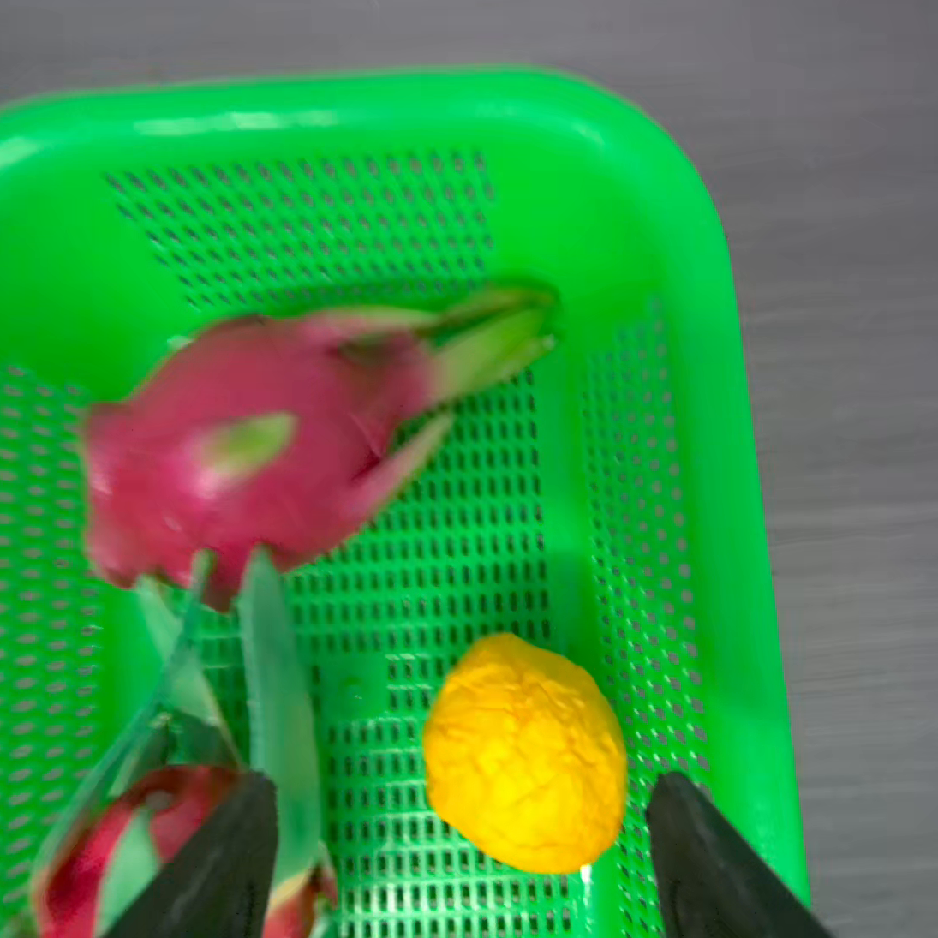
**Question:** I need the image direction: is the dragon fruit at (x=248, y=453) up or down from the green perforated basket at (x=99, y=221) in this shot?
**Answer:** down

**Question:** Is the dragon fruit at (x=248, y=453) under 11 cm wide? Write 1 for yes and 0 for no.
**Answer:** 1

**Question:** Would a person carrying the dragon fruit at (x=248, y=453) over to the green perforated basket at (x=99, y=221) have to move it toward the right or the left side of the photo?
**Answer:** left

